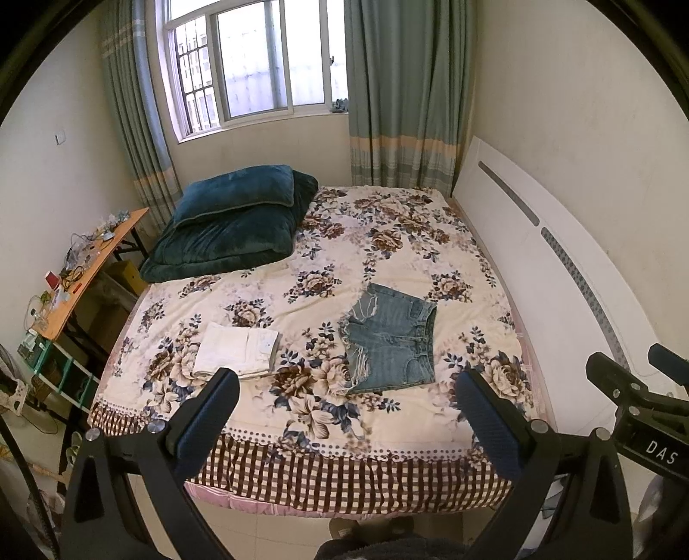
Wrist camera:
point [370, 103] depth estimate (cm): 132.3
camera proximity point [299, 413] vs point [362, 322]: point [299, 413]
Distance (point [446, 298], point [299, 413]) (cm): 69.4
